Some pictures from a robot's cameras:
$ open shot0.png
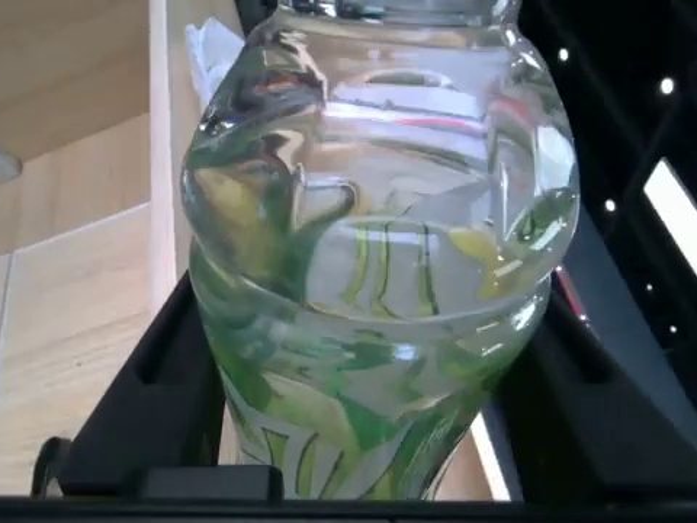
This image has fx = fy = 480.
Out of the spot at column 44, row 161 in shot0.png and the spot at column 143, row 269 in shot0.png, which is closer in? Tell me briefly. The spot at column 143, row 269 in shot0.png is nearer.
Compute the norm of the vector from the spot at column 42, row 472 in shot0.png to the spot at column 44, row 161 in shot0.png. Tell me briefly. Best guess: 1173 millimeters.
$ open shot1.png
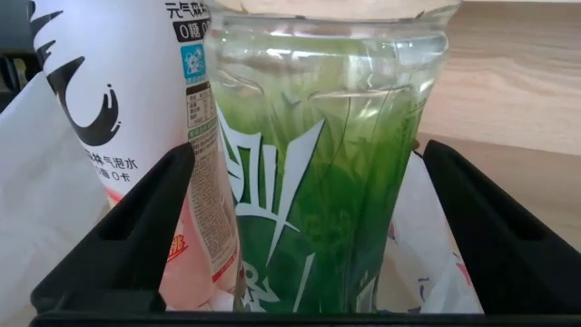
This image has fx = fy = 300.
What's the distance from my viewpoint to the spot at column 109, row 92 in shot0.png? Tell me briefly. 1071 millimeters, roughly.
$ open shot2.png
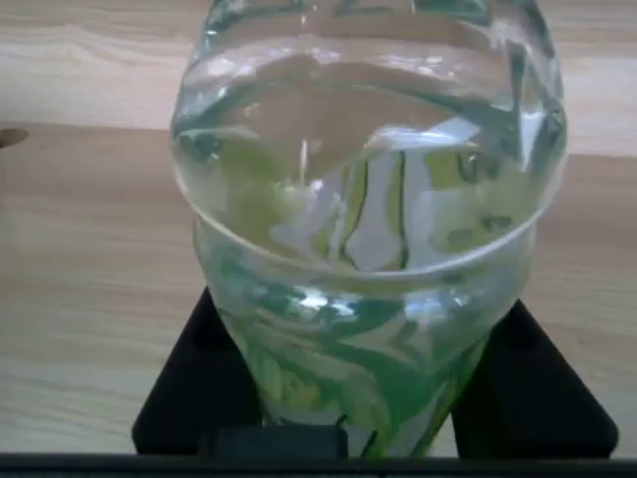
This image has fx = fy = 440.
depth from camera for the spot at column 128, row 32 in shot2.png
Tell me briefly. It's roughly 387 millimeters from the lens.
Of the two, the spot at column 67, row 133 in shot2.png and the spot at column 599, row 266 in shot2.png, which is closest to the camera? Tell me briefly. The spot at column 599, row 266 in shot2.png is the nearer one.
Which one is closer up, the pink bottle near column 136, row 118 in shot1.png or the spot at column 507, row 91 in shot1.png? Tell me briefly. The nearer one is the pink bottle near column 136, row 118 in shot1.png.
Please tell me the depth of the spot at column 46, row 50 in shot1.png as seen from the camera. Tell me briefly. 88 millimeters, roughly.
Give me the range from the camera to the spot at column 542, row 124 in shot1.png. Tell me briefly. The depth is 340 millimeters.
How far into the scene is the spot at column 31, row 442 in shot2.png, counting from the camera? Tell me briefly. It's about 195 millimeters away.
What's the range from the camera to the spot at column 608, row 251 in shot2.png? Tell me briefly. About 287 millimeters.
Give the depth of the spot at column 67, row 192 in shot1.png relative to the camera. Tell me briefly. 175 millimeters.
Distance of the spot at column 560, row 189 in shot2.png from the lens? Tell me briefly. The camera is 341 millimeters from the spot at column 560, row 189 in shot2.png.
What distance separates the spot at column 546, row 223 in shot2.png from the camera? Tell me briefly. 310 millimeters, roughly.
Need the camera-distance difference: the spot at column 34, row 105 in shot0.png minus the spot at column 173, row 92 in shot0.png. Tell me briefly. The spot at column 34, row 105 in shot0.png is farther by 645 millimeters.
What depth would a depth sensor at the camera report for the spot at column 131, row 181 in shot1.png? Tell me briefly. Approximately 112 millimeters.
